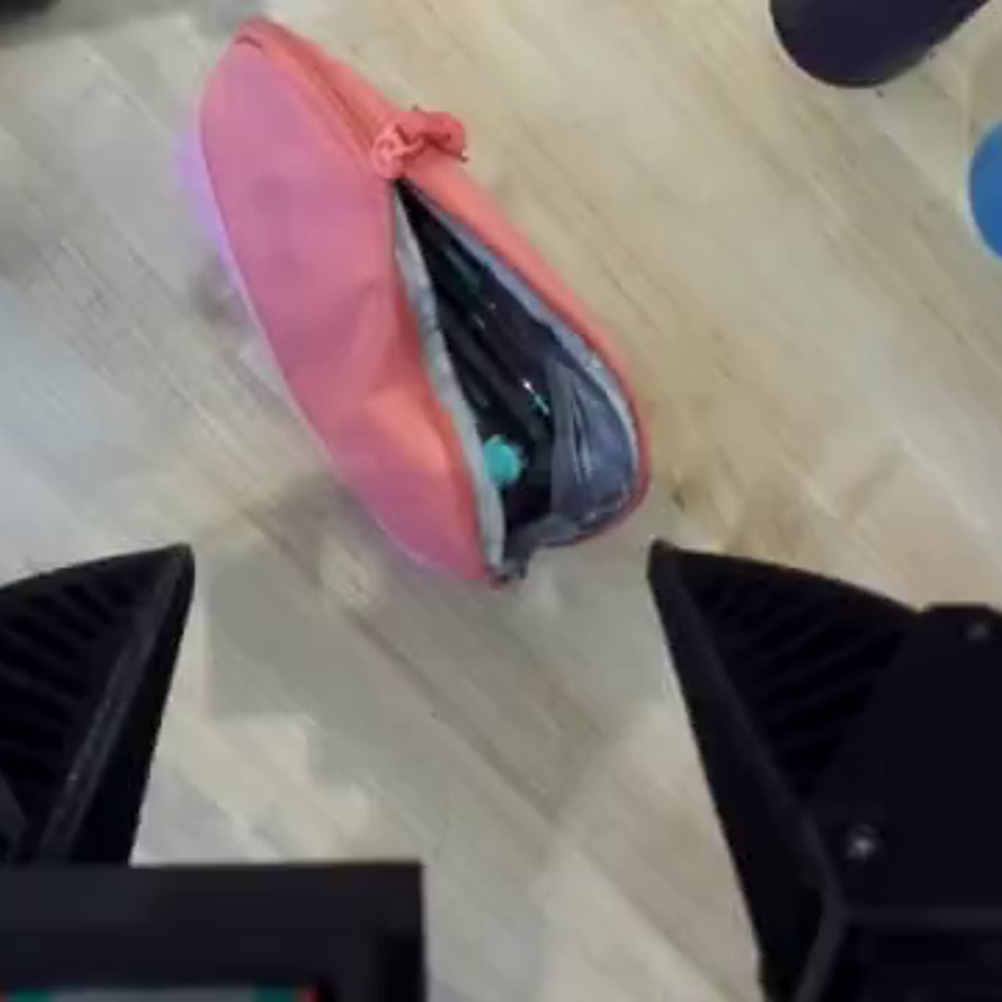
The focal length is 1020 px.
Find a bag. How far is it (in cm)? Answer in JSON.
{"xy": [399, 352], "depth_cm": 35.4}
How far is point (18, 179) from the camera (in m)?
0.413
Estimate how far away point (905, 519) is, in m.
0.456
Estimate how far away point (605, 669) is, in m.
0.443
